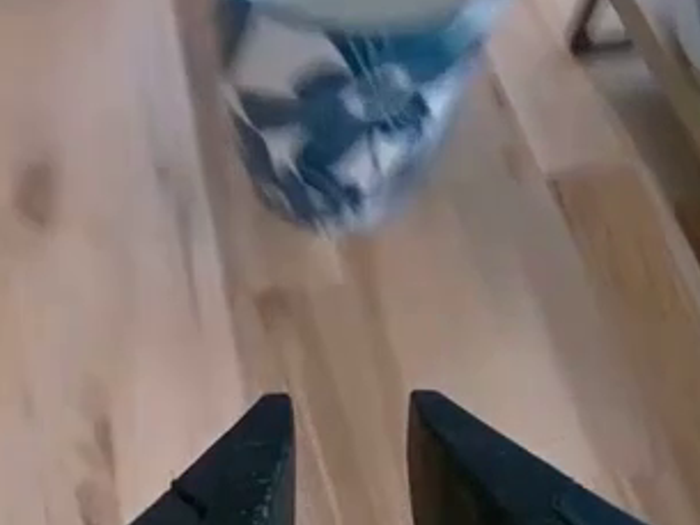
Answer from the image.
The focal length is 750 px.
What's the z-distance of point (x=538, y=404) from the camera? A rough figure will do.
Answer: 254 mm
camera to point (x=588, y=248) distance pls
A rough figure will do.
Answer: 288 mm
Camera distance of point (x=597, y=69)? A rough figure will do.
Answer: 337 mm
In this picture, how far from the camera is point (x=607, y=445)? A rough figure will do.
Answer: 249 mm
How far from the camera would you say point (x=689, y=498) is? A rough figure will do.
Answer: 242 mm
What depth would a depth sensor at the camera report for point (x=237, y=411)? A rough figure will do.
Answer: 242 mm
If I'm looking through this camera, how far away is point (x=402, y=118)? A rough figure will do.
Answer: 218 mm
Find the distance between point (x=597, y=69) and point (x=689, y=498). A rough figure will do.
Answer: 185 mm
